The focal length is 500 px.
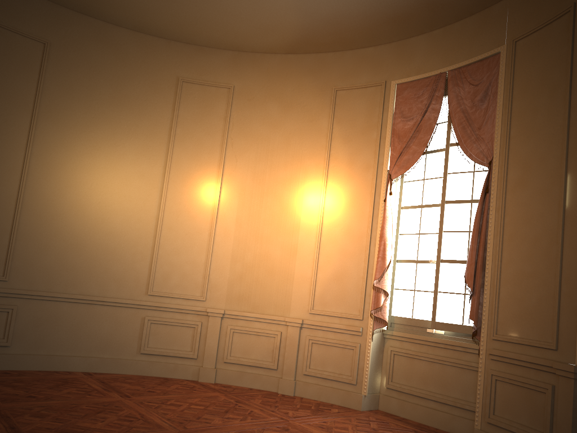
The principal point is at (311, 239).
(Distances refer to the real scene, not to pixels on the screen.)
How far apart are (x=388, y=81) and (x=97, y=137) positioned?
3588mm

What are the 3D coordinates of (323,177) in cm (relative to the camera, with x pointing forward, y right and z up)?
(611, 15, 75)

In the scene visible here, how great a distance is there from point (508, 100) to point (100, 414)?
4.57 meters

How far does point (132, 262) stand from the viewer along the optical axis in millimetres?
6156

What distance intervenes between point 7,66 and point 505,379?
6073 mm

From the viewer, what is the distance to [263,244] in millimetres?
6248

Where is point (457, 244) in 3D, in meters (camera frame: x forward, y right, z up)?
(5.10, 1.49, -0.05)

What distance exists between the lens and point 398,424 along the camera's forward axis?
498cm

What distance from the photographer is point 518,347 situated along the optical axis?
4163 mm

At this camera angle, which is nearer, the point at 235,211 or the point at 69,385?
the point at 69,385

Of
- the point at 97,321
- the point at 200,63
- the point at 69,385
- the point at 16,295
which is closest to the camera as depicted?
the point at 69,385

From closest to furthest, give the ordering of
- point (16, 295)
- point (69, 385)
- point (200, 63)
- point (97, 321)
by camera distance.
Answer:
point (69, 385), point (16, 295), point (97, 321), point (200, 63)

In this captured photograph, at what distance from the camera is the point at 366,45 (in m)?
6.09

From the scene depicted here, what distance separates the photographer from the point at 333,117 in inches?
244

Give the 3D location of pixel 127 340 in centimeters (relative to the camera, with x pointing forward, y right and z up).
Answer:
(607, -223, -122)

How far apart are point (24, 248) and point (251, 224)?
2587 mm

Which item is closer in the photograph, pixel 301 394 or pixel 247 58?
pixel 301 394

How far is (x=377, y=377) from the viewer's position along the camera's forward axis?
5626 mm

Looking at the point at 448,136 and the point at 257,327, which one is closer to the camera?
the point at 448,136

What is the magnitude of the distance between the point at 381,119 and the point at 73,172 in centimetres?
371

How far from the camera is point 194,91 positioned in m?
6.50

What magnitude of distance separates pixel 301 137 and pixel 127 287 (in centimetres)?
285

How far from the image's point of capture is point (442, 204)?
5248 mm
